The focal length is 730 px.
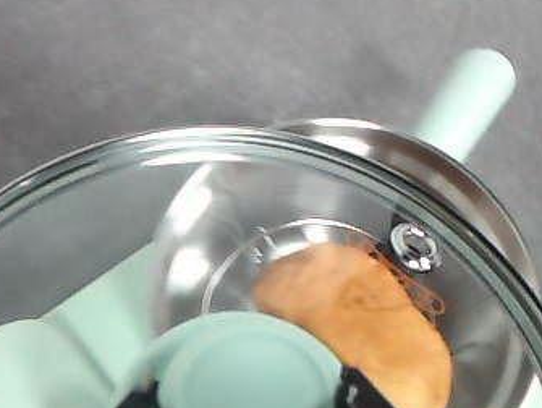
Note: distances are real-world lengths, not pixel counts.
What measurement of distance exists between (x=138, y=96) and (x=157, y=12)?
69 mm

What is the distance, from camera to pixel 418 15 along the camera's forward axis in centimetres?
53.0

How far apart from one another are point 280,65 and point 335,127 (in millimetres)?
192

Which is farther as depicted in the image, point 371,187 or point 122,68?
point 122,68

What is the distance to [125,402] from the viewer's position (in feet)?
0.355

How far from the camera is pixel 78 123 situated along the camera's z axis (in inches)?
18.21

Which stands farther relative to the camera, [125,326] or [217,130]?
[125,326]

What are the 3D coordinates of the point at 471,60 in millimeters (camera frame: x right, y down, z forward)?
(100, -71, 371)

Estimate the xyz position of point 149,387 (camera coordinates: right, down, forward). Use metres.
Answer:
(-0.019, 0.029, 0.114)

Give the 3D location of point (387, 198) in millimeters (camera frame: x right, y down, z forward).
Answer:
(29, -1, 185)

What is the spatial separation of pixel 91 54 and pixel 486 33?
27.6cm

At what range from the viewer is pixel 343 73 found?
502 mm

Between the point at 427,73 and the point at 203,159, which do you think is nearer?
the point at 203,159

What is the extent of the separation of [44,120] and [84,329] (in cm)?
18.2

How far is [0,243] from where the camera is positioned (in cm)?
17.0

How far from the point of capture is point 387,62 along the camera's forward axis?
1.675 feet

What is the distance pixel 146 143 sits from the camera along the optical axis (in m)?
0.181

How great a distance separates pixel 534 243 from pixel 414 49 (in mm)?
156

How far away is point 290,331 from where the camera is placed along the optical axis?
11.6cm

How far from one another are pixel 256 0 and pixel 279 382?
1.453 feet

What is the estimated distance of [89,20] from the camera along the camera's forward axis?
496 mm

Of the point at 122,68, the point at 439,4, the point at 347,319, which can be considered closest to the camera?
the point at 347,319

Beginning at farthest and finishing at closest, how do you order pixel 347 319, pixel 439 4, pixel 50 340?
pixel 439 4, pixel 50 340, pixel 347 319
